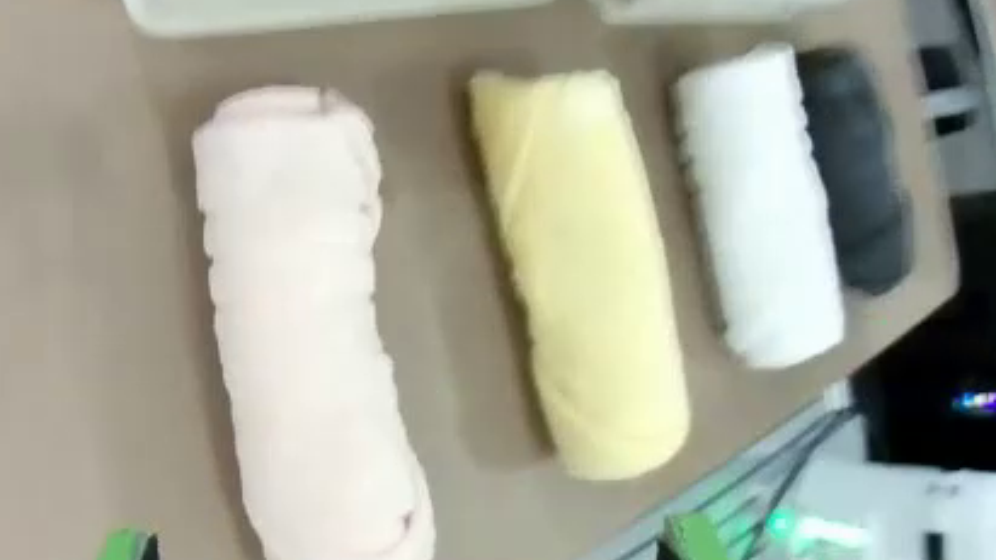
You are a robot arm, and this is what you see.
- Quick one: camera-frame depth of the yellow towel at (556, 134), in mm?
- Maybe 424 mm.
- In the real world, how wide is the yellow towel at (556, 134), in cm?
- 7.9 cm
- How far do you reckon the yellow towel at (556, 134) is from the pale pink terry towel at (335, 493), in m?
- I'd say 0.207 m.
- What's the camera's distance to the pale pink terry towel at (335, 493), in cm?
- Roughly 33.4 cm from the viewpoint.
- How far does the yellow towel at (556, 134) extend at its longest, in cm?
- 20.7 cm or so.
